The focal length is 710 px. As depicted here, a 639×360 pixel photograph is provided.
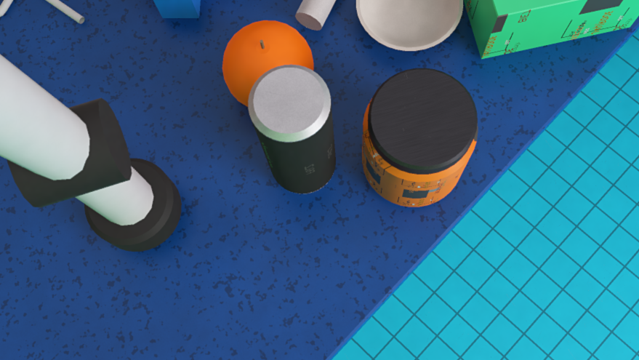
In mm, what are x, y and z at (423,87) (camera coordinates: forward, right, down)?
(489, 71, -63)

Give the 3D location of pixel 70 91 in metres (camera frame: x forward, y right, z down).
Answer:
(0.608, -0.212, -0.076)

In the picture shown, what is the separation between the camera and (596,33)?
1.959 ft

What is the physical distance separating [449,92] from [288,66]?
0.371 ft

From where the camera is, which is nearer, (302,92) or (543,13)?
(302,92)

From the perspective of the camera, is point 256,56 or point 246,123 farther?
point 246,123

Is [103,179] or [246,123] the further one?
[246,123]

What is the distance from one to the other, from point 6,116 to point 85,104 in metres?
0.11

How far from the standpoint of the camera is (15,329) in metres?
0.55

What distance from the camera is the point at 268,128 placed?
17.58 inches

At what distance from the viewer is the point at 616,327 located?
1.38 meters

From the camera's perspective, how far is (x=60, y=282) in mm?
562

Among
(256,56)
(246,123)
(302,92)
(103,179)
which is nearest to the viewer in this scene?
(103,179)

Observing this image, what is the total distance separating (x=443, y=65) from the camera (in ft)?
1.96

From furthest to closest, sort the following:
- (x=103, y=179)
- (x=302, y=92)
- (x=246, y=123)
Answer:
(x=246, y=123) → (x=302, y=92) → (x=103, y=179)

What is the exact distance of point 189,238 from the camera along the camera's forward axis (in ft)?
1.86

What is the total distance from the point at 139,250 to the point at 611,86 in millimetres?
1253

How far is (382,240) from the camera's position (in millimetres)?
559

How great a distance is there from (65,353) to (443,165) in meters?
0.32

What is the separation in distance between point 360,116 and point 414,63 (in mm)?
65

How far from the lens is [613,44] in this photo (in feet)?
1.96

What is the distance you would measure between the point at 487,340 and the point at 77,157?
1.14 metres

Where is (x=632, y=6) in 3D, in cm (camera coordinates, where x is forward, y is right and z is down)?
(56.0, 24.5, -13.6)
